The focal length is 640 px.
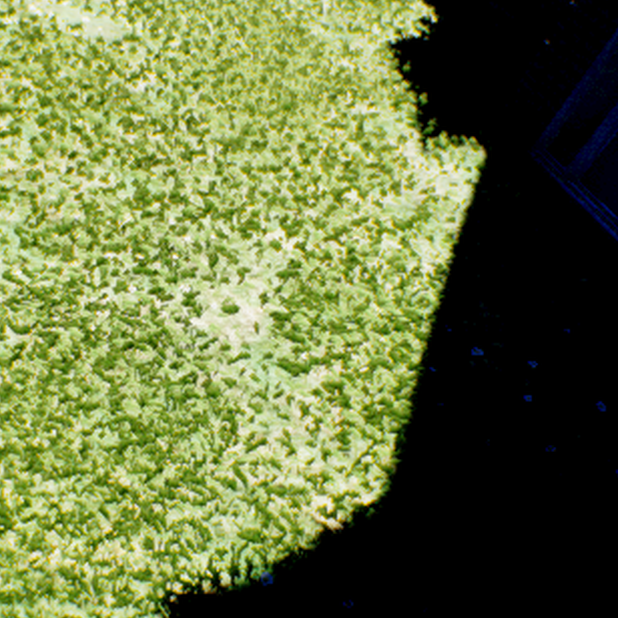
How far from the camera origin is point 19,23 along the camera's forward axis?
7.71 metres

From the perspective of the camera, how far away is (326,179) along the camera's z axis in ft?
23.7

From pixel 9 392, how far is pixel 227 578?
196cm

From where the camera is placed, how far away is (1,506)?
11.9 feet

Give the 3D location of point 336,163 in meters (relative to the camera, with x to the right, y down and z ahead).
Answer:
(0.27, -1.67, 7.60)

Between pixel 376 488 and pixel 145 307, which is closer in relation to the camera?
pixel 376 488

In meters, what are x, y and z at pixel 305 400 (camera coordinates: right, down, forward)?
(-0.05, 0.70, 4.97)

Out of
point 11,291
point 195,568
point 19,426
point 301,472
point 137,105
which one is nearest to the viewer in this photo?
point 195,568

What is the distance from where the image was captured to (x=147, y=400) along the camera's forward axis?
453 cm

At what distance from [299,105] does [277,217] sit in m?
2.60

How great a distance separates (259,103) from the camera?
8026 millimetres

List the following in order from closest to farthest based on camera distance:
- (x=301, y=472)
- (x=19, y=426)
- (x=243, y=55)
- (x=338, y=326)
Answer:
1. (x=19, y=426)
2. (x=301, y=472)
3. (x=338, y=326)
4. (x=243, y=55)

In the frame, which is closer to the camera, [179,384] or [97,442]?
[97,442]

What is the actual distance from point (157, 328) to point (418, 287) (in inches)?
99.9

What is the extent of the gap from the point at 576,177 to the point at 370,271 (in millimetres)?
3304

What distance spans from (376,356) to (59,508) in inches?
109

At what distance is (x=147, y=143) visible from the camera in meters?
6.75

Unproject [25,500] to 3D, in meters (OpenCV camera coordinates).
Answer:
(-1.78, 1.21, 3.77)

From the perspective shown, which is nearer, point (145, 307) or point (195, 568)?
point (195, 568)

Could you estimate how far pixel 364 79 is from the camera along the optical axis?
9.52 m

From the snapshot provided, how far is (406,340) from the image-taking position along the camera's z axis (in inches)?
225

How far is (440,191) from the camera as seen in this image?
7670 mm

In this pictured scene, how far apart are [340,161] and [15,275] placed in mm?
4049
